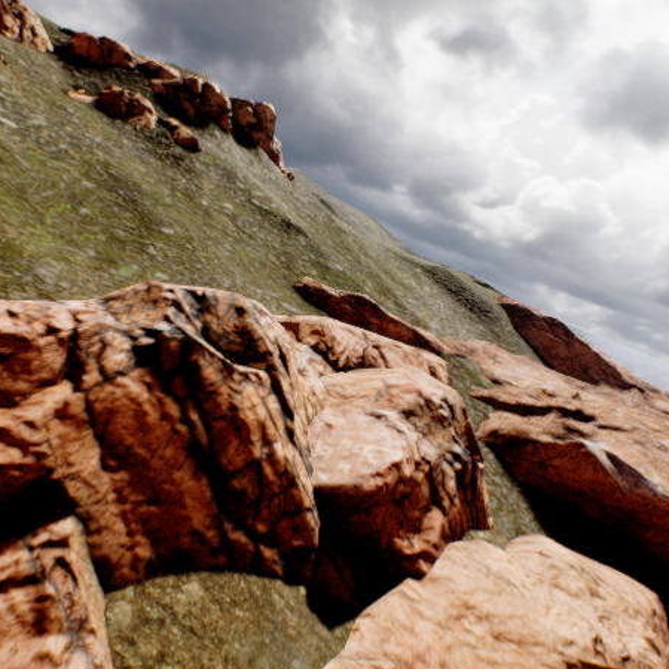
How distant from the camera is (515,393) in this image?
50.3 metres

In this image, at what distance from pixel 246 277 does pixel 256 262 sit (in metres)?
5.32

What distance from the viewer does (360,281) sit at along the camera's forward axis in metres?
57.8

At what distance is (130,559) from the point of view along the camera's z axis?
16.7 meters

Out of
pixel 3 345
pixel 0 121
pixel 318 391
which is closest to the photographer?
pixel 3 345

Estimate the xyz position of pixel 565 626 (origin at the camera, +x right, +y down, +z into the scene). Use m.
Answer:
(10.75, 13.43, 23.13)

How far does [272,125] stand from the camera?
72869mm

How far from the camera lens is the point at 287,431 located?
75.0 ft

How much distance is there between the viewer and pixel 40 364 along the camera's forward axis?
670 inches

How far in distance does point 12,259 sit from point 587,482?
42060 mm

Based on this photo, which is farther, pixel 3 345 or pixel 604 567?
pixel 604 567

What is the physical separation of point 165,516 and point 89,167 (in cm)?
3396

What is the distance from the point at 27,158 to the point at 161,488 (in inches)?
1202

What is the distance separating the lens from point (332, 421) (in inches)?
1081

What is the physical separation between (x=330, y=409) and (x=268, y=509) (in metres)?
9.51

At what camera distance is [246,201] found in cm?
5543

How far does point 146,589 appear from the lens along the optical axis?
16.8m

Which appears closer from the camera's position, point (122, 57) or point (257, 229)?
point (257, 229)

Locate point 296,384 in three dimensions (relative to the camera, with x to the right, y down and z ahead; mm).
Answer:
(-2063, 2630, 26511)

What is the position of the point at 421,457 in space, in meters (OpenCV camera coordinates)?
(4.70, 6.49, 26.18)

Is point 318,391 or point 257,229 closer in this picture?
point 318,391

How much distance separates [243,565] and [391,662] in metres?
6.58

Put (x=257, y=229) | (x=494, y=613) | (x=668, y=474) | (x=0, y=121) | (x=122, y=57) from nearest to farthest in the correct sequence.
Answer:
1. (x=494, y=613)
2. (x=0, y=121)
3. (x=668, y=474)
4. (x=257, y=229)
5. (x=122, y=57)
